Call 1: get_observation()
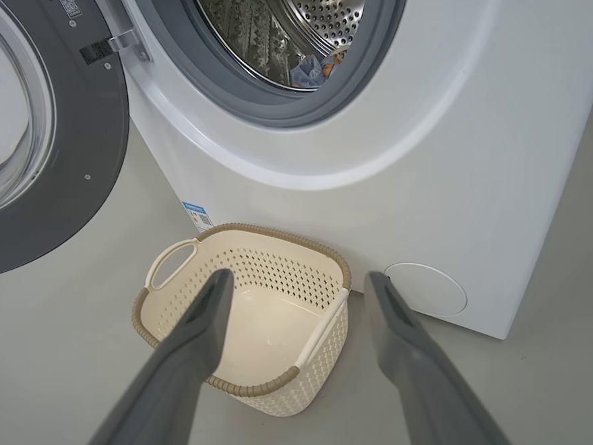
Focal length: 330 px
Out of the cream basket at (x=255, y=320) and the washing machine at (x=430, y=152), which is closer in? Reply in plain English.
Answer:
The closer one is the washing machine.
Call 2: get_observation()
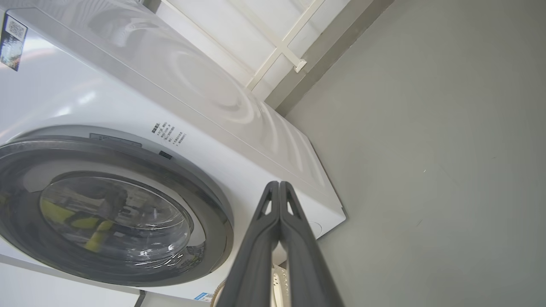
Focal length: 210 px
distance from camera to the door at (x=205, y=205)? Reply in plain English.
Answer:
It's about 0.355 meters away.
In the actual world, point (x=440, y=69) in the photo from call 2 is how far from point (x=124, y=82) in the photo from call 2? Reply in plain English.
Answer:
Looks like 0.688 meters.
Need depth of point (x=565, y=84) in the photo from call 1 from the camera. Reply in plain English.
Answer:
About 0.205 meters from the camera.
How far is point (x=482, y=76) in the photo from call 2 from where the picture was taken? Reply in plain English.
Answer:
Maybe 0.429 meters.
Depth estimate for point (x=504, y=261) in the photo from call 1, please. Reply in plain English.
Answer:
Depth: 0.317 meters.
